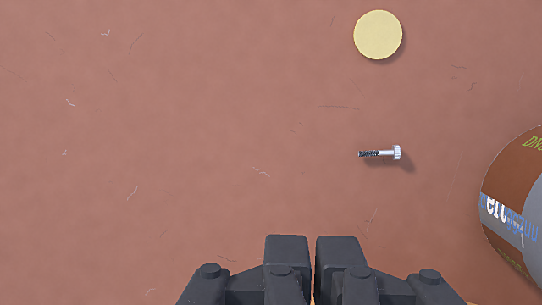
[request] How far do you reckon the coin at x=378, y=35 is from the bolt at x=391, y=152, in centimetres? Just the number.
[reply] 5.3
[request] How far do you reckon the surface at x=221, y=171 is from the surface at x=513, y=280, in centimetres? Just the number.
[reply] 15.3
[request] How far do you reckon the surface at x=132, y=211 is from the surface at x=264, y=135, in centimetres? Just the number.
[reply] 7.4
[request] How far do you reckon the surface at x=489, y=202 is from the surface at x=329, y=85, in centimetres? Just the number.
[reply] 8.9
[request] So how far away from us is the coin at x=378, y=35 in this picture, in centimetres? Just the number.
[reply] 20.8
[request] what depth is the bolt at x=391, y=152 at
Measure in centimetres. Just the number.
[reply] 21.4
